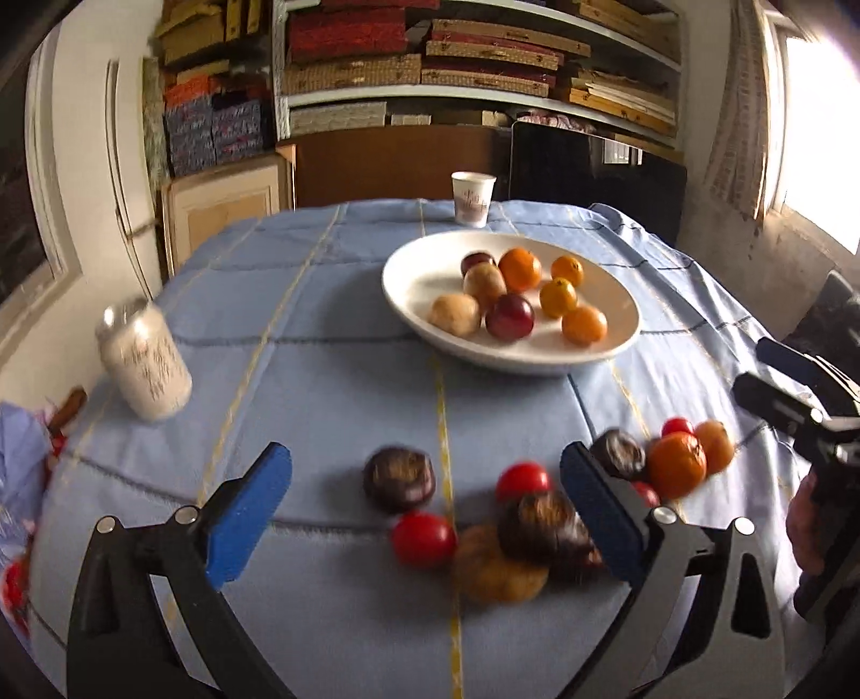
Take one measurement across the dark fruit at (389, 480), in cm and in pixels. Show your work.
Physical span ≈ 4.0 cm
Opposite edges: (362, 484), (434, 475)
Span in the image = sqrt((434 - 362)^2 + (484 - 475)^2) = 73 px
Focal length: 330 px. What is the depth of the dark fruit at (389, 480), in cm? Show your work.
Distance from the camera = focal length * physical span / span in the image = 330 * 4.0 / 73 = 18.1 cm
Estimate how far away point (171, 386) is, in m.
0.203
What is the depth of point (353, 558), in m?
0.149
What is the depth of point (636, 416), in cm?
22.2
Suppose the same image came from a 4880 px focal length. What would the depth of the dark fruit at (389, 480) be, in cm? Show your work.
Distance from the camera = focal length * physical span / span in the image = 4880 * 4.0 / 73 = 267.4 cm
